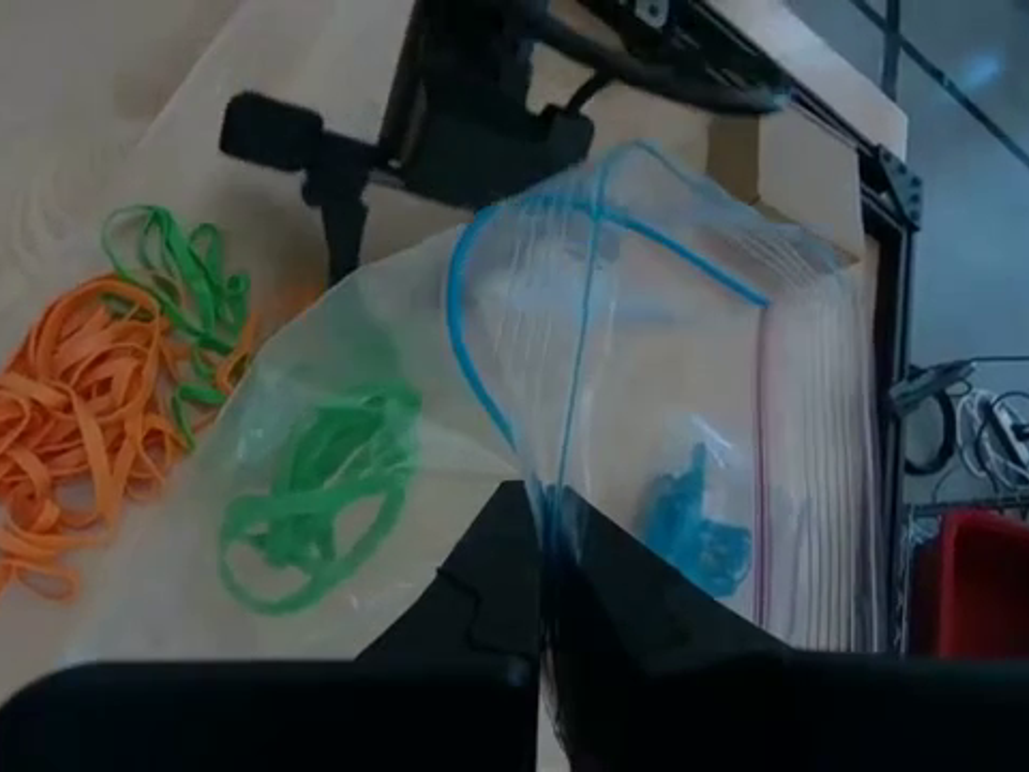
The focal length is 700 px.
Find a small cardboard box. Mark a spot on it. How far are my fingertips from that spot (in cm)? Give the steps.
Where the fingertips would meet: pixel (532, 505), depth ≈ 10.9 cm
Small cardboard box: pixel (783, 161), depth ≈ 49.1 cm
Ahead = object depth − fingertip depth = 49.1 − 10.9 = 38.2 cm
Right of the fingertips ≈ 21.5 cm
Down from the fingertips ≈ -17.9 cm
Straight-line distance = √(ahead² + right² + down²) = √(38.2² + 21.5² + (-17.9)²) = 47.3 cm
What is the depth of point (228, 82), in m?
0.364
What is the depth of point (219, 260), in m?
0.335
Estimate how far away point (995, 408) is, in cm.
215.6
